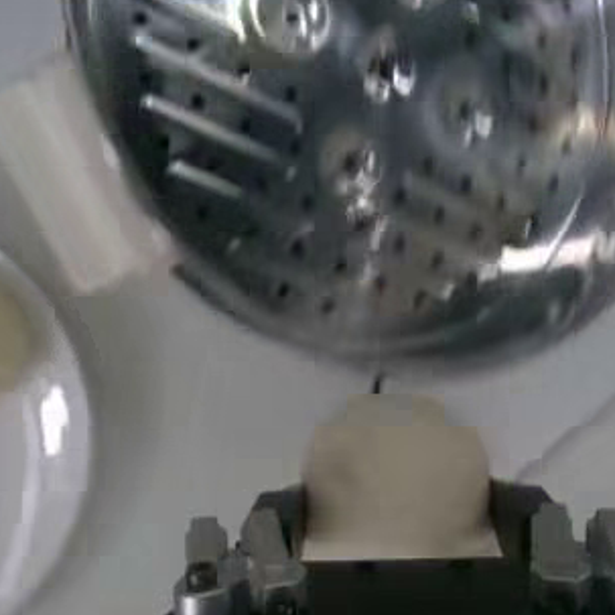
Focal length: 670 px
The handle measures 3.9 cm across.
The longest measurement of the handle is around 7.9 cm.
The handle appears at a camera distance of 25.0 cm.
